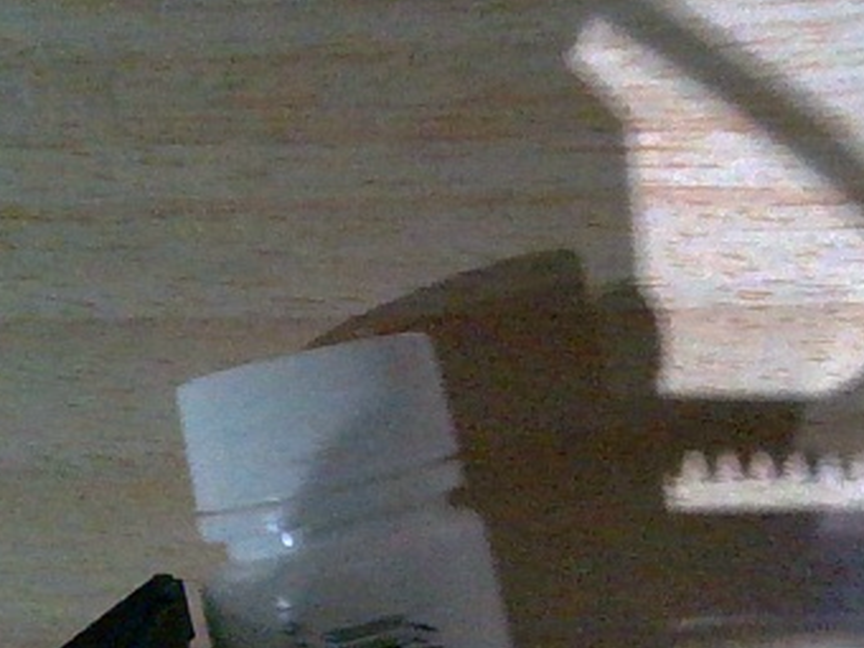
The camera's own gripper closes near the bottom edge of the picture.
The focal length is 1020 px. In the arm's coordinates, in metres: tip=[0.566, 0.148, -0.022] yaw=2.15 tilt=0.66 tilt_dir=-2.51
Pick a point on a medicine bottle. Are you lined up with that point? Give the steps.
Medicine bottle: pixel (367, 646)
Spot straight below the gripper: (583, 605)
Error right in the image ≈ -0.019 m
Error up in the image ≈ -0.001 m
Image right, in the arm's axes = (cos(yaw), sin(yaw)) = (cos(2.15), sin(2.15)) = (-0.547, 0.837)
Image up, in the arm's axes = (-sin(yaw), cos(yaw)) = (-0.837, -0.547)
Move = error right × image right + error up × image up = -0.019 × (-0.547, 0.837) + (-0.001) × (-0.837, -0.547) = (0.011, -0.015) m
Goal = tip + move = (0.566, 0.148) + (0.011, -0.015) = (0.577, 0.133) m
Distance to move = √(0.011² + (-0.015)²) = 0.019 m
Lined up (within 0.02 m)? 0.019 < 0.02, so yes
